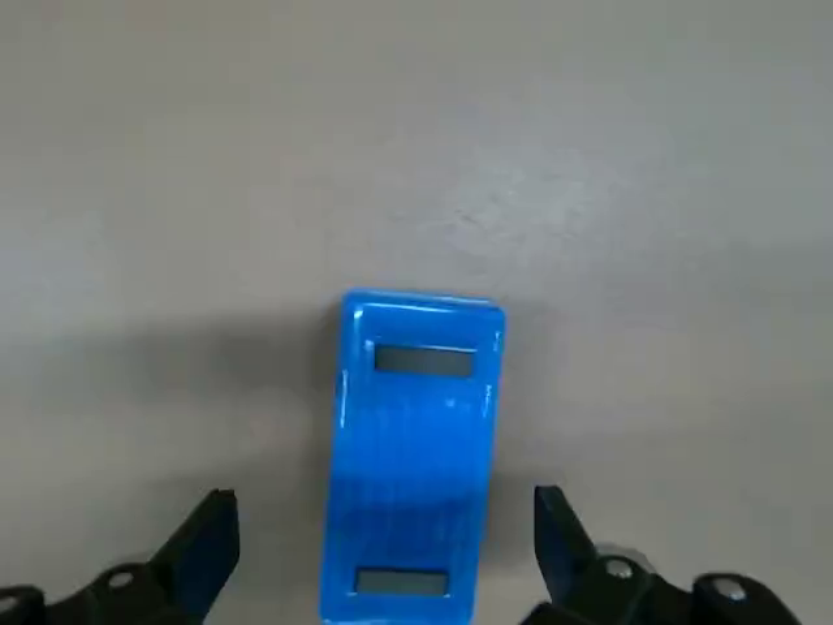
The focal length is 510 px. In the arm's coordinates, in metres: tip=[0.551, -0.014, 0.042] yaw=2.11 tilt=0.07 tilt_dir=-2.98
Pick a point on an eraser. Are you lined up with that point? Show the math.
Eraser: pixel (417, 449)
Going straight down, the gripper lands at: (390, 487)
Offset right in the image ≈ 0.009 m
Offset up in the image ≈ 0.012 m
Image right, in the arm's axes = (cos(yaw), sin(yaw)) = (cos(2.11), sin(2.11)) = (-0.513, 0.858)
Image up, in the arm's axes = (-sin(yaw), cos(yaw)) = (-0.858, -0.513)
Move = offset right · image right + offset up · image up = 0.009 · (-0.513, 0.858) + 0.012 · (-0.858, -0.513) = (-0.015, 0.002) m
Goal = tip + move = (0.551, -0.014) + (-0.015, 0.002) = (0.536, -0.012) m
Distance to move = √((-0.015)² + 0.002²) = 0.015 m
Lined up (within 0.02 m)? 0.015 < 0.02, so yes
